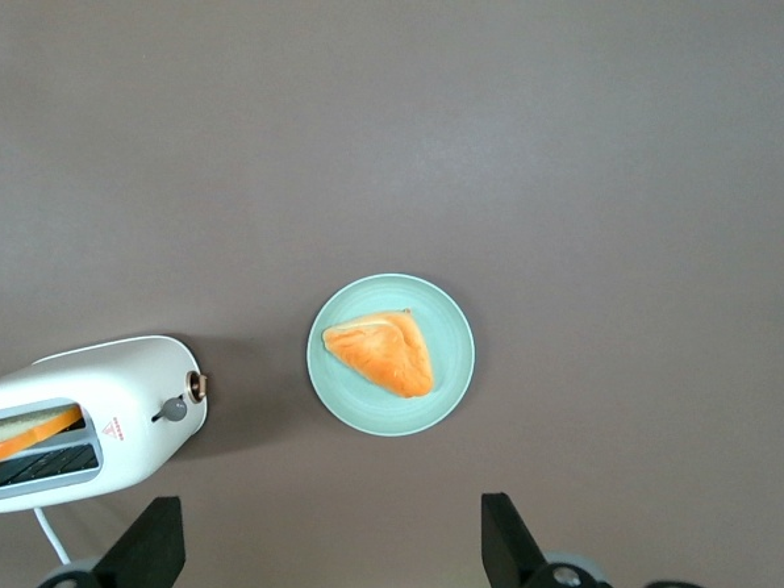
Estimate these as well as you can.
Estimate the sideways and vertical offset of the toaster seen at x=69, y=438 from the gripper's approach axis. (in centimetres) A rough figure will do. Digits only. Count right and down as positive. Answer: -28, 11
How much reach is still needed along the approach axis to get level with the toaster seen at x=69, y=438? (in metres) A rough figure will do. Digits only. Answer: 0.32
